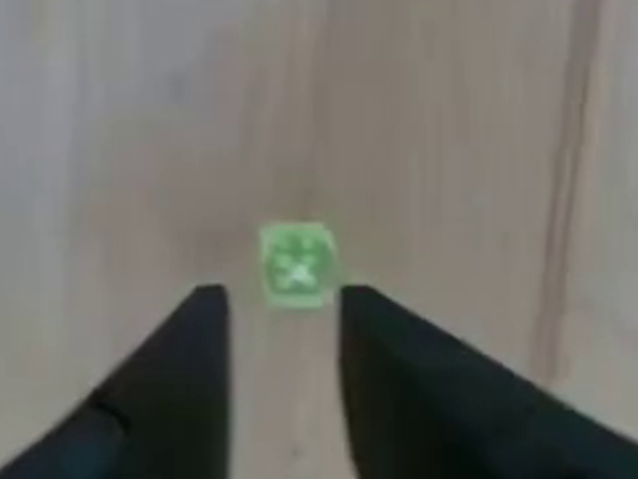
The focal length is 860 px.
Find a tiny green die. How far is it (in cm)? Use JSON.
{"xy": [295, 263], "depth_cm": 16.8}
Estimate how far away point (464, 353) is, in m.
0.085
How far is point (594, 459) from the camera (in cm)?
6.3
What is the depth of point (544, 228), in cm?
16.5
